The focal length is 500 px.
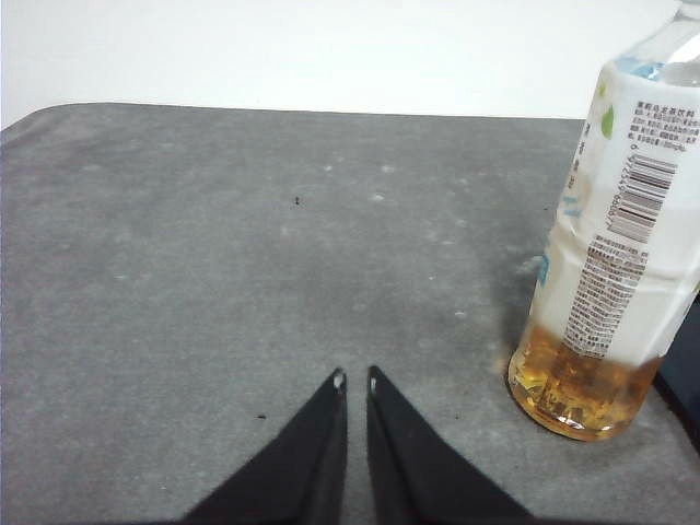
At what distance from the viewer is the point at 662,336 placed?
0.21 metres

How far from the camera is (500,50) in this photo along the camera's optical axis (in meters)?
0.66

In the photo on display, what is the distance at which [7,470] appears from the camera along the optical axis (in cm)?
22.2

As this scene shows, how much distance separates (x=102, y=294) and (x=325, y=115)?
434 mm

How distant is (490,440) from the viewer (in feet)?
0.82

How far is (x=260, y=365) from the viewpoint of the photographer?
28.4cm

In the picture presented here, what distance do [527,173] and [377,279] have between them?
10.69 inches

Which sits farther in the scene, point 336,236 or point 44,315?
point 336,236

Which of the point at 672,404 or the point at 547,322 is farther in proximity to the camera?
the point at 672,404

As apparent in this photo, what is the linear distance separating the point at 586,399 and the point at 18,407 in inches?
11.10

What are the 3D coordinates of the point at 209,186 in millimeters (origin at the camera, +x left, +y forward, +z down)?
(142, 474, -73)

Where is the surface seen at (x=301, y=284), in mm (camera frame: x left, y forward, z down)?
(40, 351, 15)

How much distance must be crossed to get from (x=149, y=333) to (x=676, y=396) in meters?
0.30

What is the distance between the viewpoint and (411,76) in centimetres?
66.7

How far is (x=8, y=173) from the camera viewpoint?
18.74 inches

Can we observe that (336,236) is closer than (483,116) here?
Yes

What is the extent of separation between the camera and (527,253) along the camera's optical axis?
0.40m
